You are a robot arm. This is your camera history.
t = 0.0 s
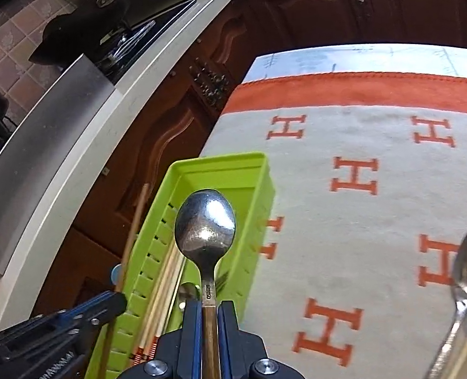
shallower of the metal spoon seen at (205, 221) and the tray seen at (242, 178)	the metal spoon
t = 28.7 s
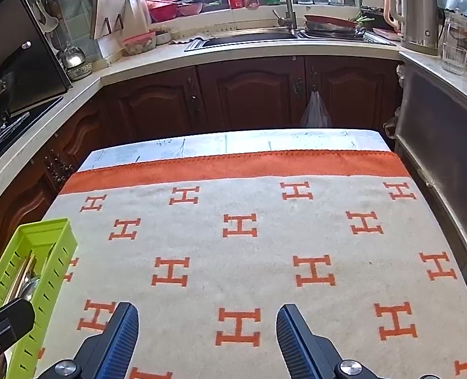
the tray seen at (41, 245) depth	41.5 centimeters
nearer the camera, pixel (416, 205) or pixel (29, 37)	pixel (416, 205)
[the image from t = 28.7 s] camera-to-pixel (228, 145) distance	58.6 centimeters
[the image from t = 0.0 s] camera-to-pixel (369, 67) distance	37.0 centimeters
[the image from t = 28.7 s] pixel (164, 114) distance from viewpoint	105.7 centimeters
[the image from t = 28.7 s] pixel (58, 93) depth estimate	89.3 centimeters
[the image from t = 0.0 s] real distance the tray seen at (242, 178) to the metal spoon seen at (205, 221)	17.2 centimeters
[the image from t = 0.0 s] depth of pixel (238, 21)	75.0 centimeters
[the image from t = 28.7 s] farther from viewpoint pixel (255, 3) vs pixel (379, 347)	pixel (255, 3)
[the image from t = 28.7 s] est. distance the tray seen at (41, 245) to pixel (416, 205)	62.0 centimeters
